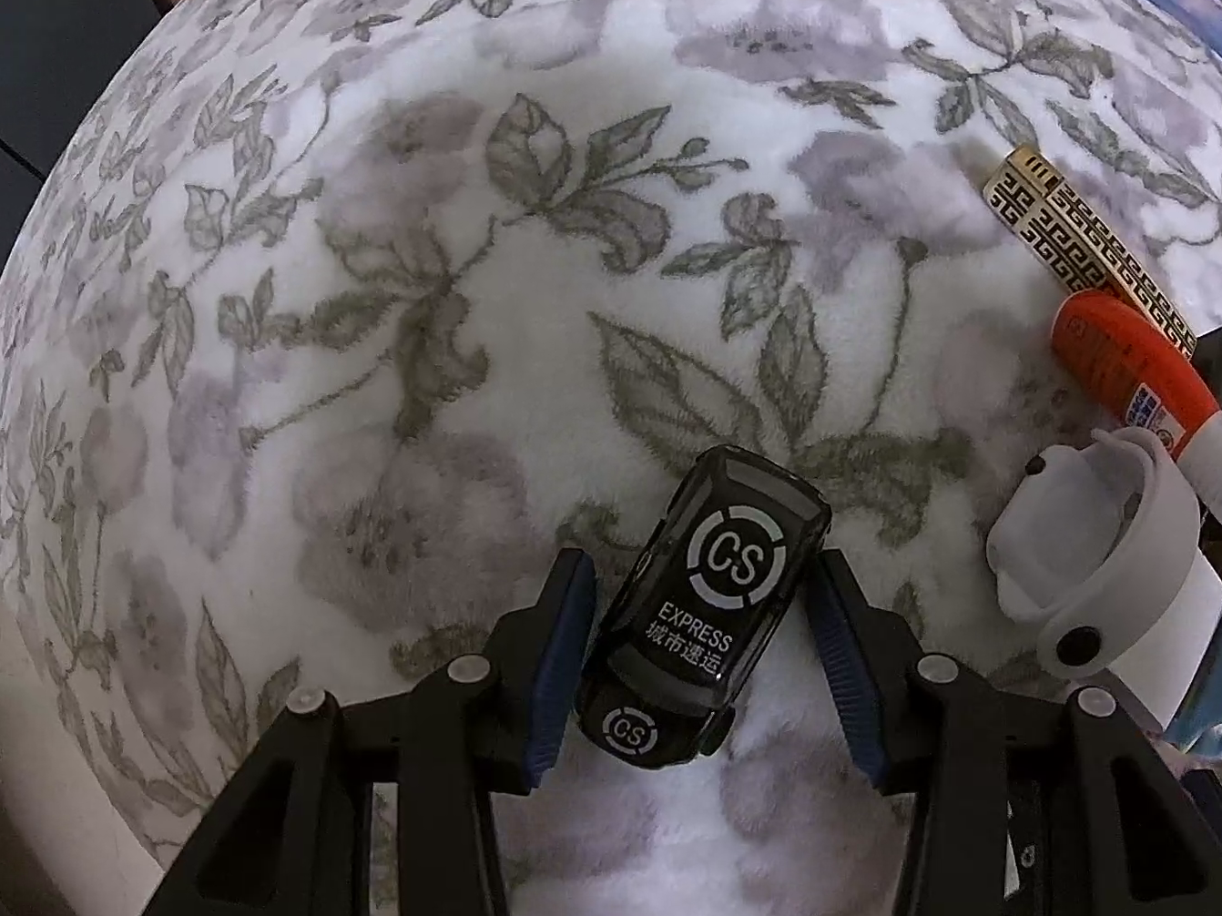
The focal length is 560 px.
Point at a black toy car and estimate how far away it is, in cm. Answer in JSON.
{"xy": [708, 590], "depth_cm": 9.9}
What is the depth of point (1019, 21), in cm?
15.1
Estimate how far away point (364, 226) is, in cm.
14.7
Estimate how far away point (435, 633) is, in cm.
12.1
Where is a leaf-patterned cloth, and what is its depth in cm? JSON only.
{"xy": [557, 158], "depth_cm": 15.0}
